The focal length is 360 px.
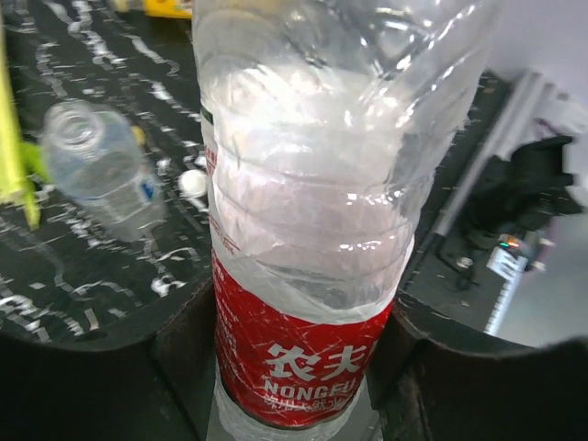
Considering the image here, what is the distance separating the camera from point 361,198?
71 millimetres

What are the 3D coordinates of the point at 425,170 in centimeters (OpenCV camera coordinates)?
(2.7, -1.1, 7.5)

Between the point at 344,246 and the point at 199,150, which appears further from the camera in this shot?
the point at 199,150

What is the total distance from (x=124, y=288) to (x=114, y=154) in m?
0.183

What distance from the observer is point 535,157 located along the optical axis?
1.271 ft

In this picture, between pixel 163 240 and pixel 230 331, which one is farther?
pixel 163 240

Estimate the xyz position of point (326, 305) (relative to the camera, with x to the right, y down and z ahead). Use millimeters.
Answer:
(7, 18, 79)

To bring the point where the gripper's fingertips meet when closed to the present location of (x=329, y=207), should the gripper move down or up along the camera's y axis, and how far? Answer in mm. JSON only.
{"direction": "up", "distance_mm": 23}

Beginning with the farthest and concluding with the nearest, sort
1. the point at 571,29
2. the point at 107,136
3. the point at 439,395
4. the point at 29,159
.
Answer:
the point at 571,29 → the point at 29,159 → the point at 107,136 → the point at 439,395

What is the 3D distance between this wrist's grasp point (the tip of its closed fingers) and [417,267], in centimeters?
35.9

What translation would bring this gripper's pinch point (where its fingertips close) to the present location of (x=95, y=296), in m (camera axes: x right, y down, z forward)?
(-0.210, 0.057, 0.226)

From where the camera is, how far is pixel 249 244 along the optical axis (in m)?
0.077

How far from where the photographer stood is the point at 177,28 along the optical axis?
491 mm

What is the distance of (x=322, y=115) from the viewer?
0.068 metres

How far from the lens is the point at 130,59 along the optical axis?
1.515 ft

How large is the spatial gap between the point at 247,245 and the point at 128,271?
0.360 metres

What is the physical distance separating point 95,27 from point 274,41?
523 millimetres

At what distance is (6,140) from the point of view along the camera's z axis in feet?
1.218

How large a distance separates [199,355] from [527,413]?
3.27 inches

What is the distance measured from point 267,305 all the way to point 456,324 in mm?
45

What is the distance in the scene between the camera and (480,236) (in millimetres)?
486

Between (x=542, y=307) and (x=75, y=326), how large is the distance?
0.580 metres

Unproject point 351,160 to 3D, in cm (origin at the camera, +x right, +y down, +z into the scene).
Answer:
(1.1, -1.2, 6.9)

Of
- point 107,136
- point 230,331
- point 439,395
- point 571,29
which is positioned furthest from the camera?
point 571,29

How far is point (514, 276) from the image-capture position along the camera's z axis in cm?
49.3

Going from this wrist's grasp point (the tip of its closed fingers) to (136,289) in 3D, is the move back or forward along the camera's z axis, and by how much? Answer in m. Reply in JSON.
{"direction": "forward", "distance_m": 0.237}

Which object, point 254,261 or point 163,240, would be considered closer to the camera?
point 254,261
